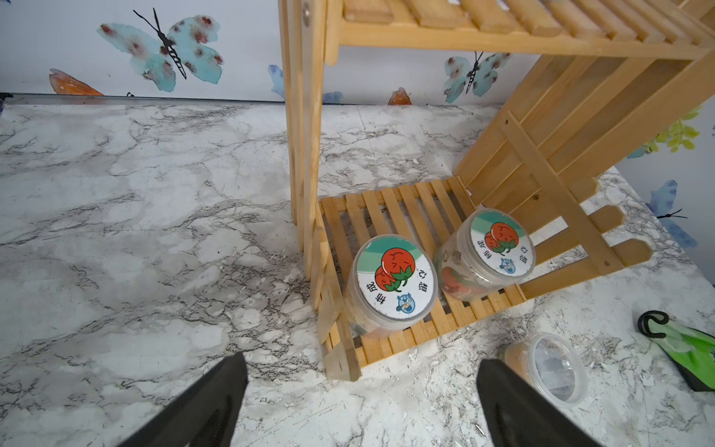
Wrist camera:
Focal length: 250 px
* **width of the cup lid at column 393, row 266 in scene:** 7.6 centimeters
